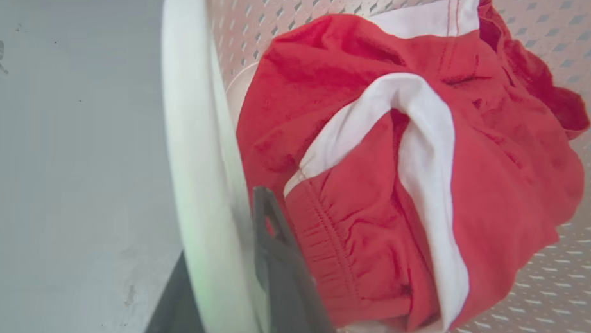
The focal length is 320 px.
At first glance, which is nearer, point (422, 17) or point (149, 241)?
point (422, 17)

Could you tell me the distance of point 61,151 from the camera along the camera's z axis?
313 millimetres

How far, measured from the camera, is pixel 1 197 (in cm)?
29.3

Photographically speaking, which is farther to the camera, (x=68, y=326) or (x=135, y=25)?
(x=135, y=25)

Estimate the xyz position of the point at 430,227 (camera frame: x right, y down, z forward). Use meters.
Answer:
(0.068, 0.031, 0.169)

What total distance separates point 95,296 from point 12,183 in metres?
0.156

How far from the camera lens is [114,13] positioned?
338 mm

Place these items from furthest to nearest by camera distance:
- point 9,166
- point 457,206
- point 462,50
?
point 9,166, point 462,50, point 457,206

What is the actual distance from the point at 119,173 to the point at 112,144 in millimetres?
34

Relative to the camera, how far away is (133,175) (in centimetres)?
32.5

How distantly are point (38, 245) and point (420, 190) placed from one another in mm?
370

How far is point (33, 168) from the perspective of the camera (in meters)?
0.304

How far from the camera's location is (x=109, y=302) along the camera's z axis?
279 mm

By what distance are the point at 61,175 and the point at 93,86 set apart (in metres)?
0.106

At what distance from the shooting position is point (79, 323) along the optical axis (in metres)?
0.265

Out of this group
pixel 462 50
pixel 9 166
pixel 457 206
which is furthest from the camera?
pixel 9 166

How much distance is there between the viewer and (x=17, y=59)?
0.308m

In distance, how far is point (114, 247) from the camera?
30.9cm

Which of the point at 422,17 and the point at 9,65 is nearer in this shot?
the point at 422,17

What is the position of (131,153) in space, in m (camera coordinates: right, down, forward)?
(-0.182, -0.015, 0.330)

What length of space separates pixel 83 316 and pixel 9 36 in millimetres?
317

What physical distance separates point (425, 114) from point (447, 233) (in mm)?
63

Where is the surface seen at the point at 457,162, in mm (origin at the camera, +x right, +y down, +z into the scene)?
(83, -2, 175)
